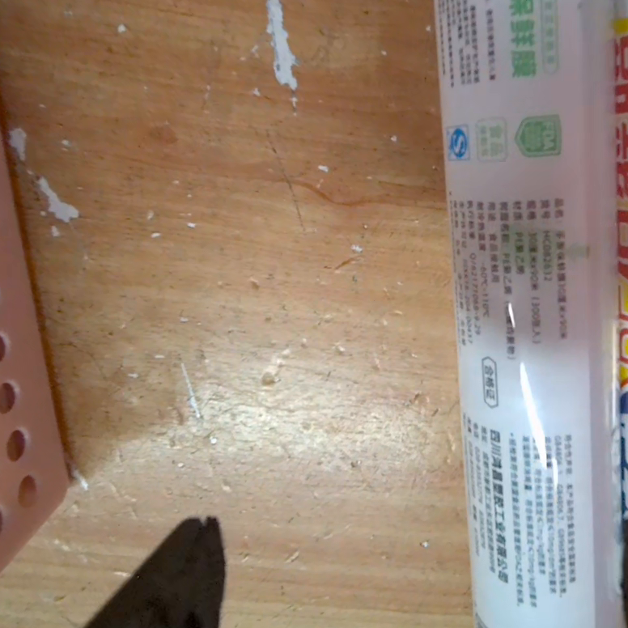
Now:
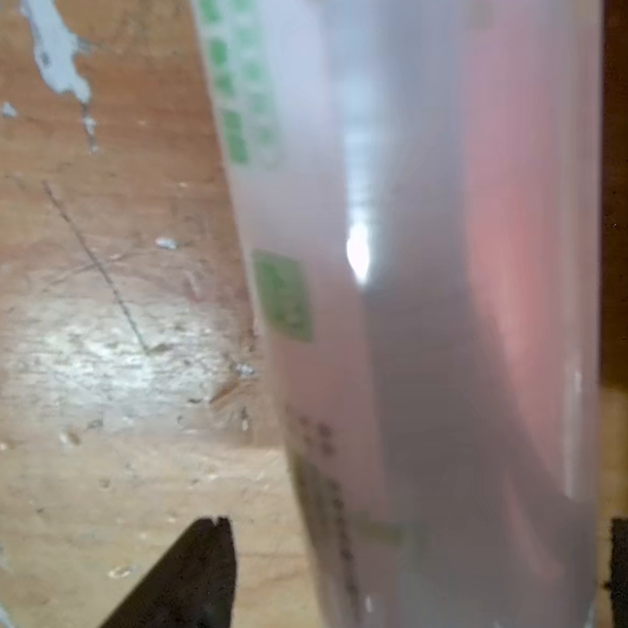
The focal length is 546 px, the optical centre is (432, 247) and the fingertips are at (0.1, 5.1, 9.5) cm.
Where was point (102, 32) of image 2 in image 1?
[307, 55]
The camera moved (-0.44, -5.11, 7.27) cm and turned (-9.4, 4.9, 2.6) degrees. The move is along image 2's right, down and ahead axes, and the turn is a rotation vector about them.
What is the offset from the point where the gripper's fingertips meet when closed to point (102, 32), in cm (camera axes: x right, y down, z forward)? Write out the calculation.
In image 1: (307, 55)
Lens distortion: small
With the camera's turn undone = (307, 55) rotated by (9.4, -4.9, -2.6) degrees = (233, -52)
Shift in x = 233 - 102 = 131 px
Pixels from centre = 233 - 432 = -199 px
Depth = (focal length * move right - pixels from centre * move ahead) / shift = (546 * (-0.44) - (-199) * 7.27) / 131 = (-240.24 - (-1446.73)) / 131 = 1206.49 / 131 = 9.2 cm
Right of the camera ~ -5.6 cm
Down from the camera ~ -3.4 cm
Offset = (right, down, depth) - fingertips = (-5.6, -3.4, 9.2) - (0.1, 5.1, 9.5) = (-5.7, -8.5, -0.3) cm
Between the fingers? no
